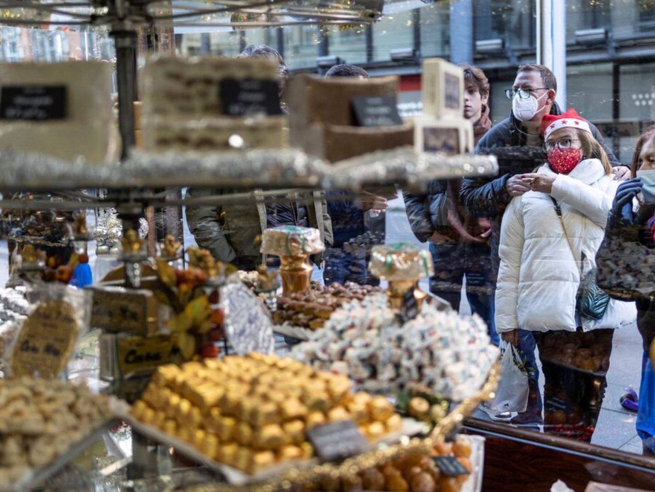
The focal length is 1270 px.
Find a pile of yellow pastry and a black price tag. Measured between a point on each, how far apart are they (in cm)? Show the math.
Pile of yellow pastry: pixel (255, 409), depth: about 158.2 cm
Black price tag: pixel (33, 103), depth: about 157.7 cm
Offset in the image plane: about 46.8 cm
Depth offset = 158.2 - 157.7 = 0.5 cm
Total distance = sqrt(offset in the image plane^2 + depth offset^2) = sqrt(46.8^2 + 0.5^2) = 46.8 cm
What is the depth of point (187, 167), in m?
1.453
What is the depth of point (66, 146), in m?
1.562
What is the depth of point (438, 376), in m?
1.784
